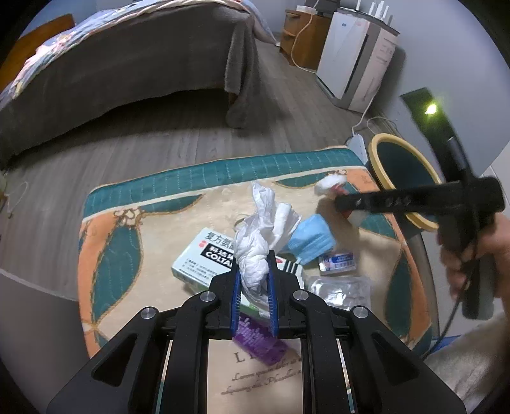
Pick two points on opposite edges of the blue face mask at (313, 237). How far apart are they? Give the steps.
Physical span ≈ 6.0 cm
Endpoints: (287, 253), (329, 228)
Span in the image = √((329 - 287)² + (253 - 228)²) = 49 px
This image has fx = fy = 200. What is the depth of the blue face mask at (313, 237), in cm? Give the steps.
Distance = focal length · physical span / span in the image = 200 · 6.0 / 49 = 24.5 cm
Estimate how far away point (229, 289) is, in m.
0.082
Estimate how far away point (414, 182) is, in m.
0.411
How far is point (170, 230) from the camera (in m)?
0.239
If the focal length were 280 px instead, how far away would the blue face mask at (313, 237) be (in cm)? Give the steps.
Distance = focal length · physical span / span in the image = 280 · 6.0 / 49 = 34.3 cm
